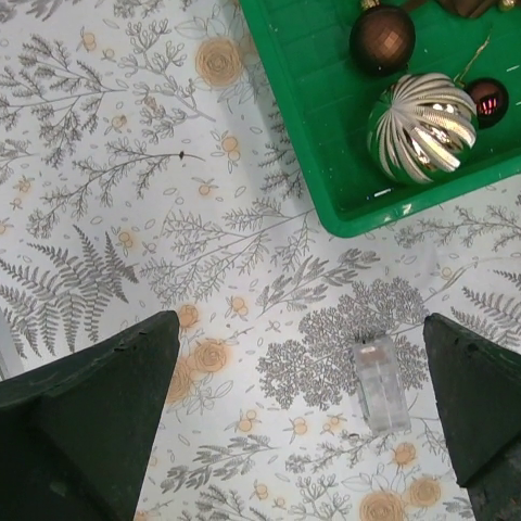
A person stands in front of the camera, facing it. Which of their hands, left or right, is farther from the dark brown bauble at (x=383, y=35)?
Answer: right
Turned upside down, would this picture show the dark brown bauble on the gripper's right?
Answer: no
